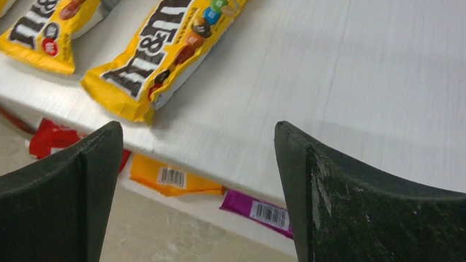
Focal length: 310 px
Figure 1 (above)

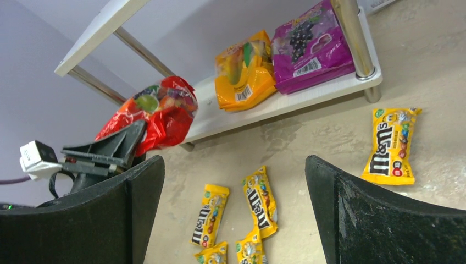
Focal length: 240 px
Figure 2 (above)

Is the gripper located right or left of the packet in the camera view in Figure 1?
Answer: right
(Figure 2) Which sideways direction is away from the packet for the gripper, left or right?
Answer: left
